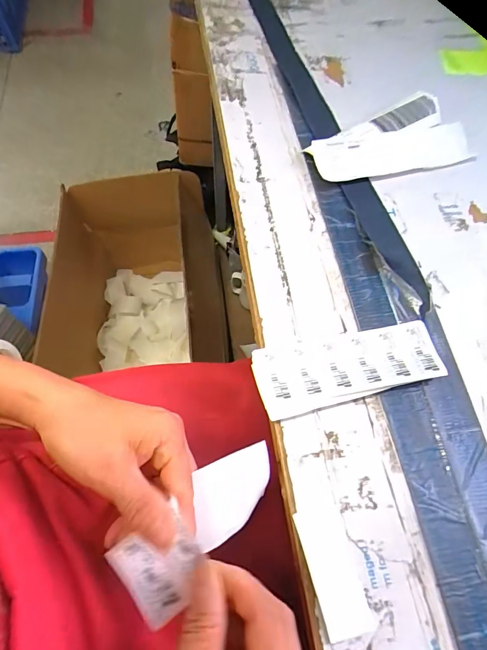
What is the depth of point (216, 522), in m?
0.233
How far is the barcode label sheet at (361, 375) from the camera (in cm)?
31.9
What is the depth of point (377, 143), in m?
0.446
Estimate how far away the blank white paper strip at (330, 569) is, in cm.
25.8
